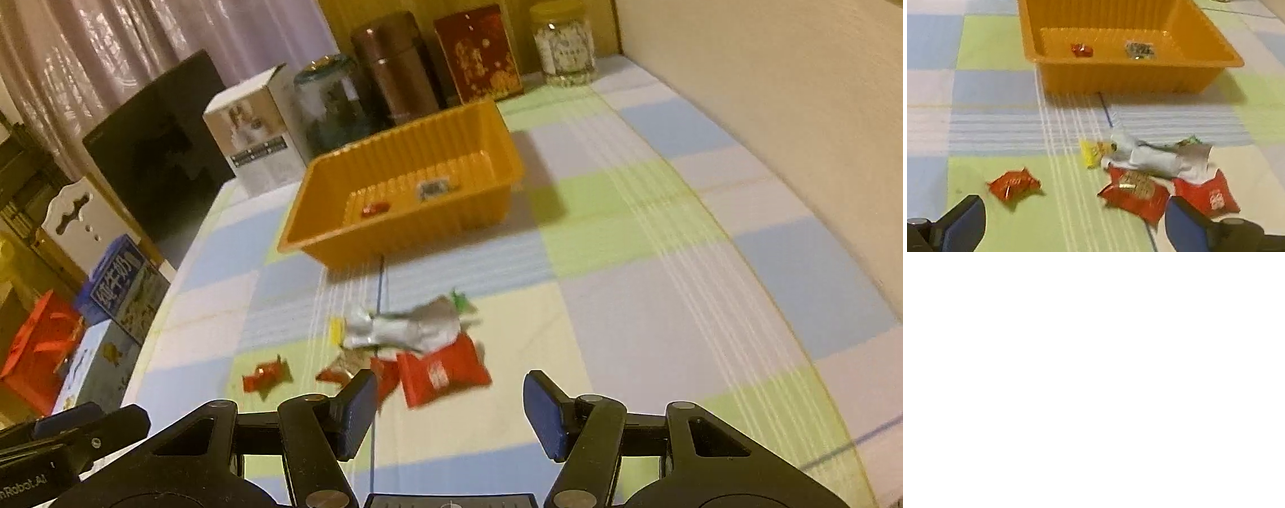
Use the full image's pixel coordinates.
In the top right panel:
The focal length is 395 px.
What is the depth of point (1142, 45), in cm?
53.2
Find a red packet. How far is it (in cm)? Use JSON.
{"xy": [1208, 194], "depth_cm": 34.3}
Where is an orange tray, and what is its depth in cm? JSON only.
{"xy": [1213, 50], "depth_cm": 50.8}
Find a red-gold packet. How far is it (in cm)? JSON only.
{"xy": [1134, 187], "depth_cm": 33.5}
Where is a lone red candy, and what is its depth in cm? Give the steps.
Pixel: (1013, 185)
Opposite edges: (994, 196), (1035, 177)
Apparent size = sqrt((1035 - 994)^2 + (196 - 177)^2) = 45 px
Physical size: about 4.0 cm
Distance from the camera = focal length * physical size / apparent size = 395 * 4.0 / 45 = 35.1 cm
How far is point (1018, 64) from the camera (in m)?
0.503
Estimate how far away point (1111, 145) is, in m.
0.398
